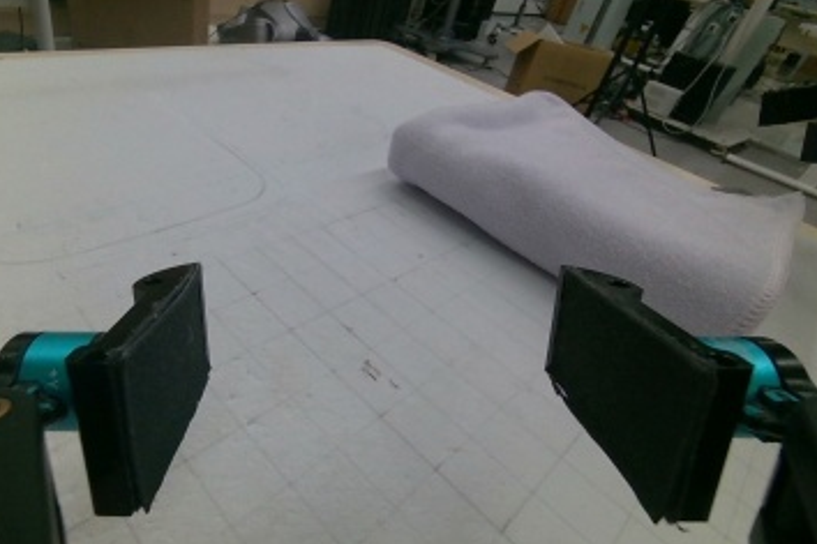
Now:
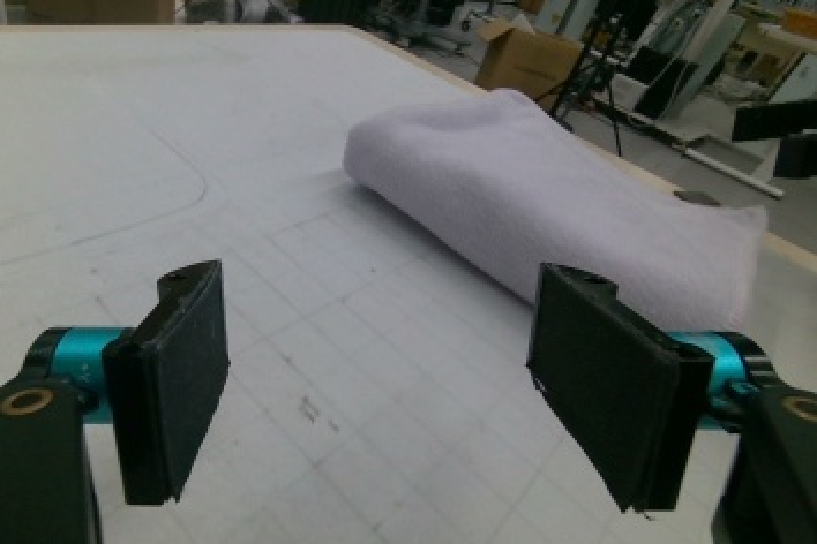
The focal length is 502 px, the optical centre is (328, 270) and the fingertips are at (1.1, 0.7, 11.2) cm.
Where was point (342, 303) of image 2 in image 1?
[394, 283]
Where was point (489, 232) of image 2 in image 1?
[528, 217]
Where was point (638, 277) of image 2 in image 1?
[673, 254]
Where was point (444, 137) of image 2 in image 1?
[482, 134]
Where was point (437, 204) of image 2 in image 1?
[478, 194]
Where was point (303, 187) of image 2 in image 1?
[352, 184]
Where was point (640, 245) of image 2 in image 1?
[675, 226]
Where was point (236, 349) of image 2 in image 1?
[301, 320]
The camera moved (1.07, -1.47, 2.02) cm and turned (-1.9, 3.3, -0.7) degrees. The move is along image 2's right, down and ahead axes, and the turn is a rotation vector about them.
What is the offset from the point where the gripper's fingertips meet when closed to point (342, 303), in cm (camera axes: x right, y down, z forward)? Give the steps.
Match in image 1: (394, 283)
Lens distortion: small
Without the rotation = (394, 283) rotated by (1.9, -3.3, 0.7) degrees = (365, 267)
Parallax in y = 267 − 303 = -36 px
Pixels from centre = 267 − 270 = -3 px
Depth = (focal length × move down − pixels from centre × move ahead) / parallax = (502 × (-1.47) − (-3) × 2.02) / (-36) = (-737.94 − (-6.06)) / (-36) = -731.88 / (-36) = 20.3 cm
Right of the camera = (x − centre x) × depth / focal length = (342 − 328) × 20.3 / 502 = 0.6 cm
Down from the camera = (y − centre y) × depth / focal length = (303 − 270) × 20.3 / 502 = 1.3 cm
Offset = (right, down, depth) − fingertips = (0.6, 1.3, 20.3) − (1.1, 0.7, 11.2) = (-0.5, 0.6, 9.1) cm
Between the fingers? no
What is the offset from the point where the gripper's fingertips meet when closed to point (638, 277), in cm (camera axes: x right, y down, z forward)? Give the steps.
Match in image 1: (673, 254)
Lens distortion: small
Without the rotation = (673, 254) rotated by (1.9, -3.3, 0.7) degrees = (633, 242)
Parallax in y = 242 − 277 = -35 px
Pixels from centre = 242 − 270 = -28 px
Depth = (focal length × move down − pixels from centre × move ahead) / parallax = (502 × (-1.47) − (-28) × 2.02) / (-35) = (-737.94 − (-56.56)) / (-35) = -681.38 / (-35) = 19.5 cm
Right of the camera ≈ 12.2 cm
Down from the camera ≈ 0.3 cm
Offset = (right, down, depth) − fingertips = (12.2, 0.3, 19.5) − (1.1, 0.7, 11.2) = (11.1, -0.4, 8.3) cm
Between the fingers? no
